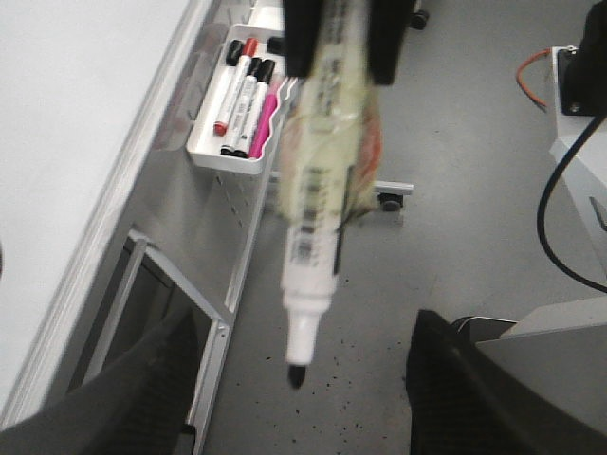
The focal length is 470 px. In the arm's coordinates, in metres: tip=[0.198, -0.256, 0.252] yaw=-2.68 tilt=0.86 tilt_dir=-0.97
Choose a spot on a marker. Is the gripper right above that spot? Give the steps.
Marker: pixel (313, 236)
Spot straight below the gripper: (303, 344)
Gap right in the picture ≈ 0.004 m
Gap up in the picture ≈ 0.023 m
Picture right, in the arm's axes = (cos(yaw), sin(yaw)) = (cos(-2.68), sin(-2.68)) = (-0.895, -0.445)
Picture up, in the arm's axes = (-sin(yaw), cos(yaw)) = (0.445, -0.895)
Move = gap right × picture right + gap up × picture up = 0.004 × (-0.895, -0.445) + 0.023 × (0.445, -0.895) = (0.007, -0.022) m
Target = tip + move = (0.198, -0.256) + (0.007, -0.022) = (0.205, -0.278) m
Length of the move = √(0.007² + (-0.022)²) = 0.023 m
Lined up (within 0.02 m)? 0.023 ≥ 0.02, so no
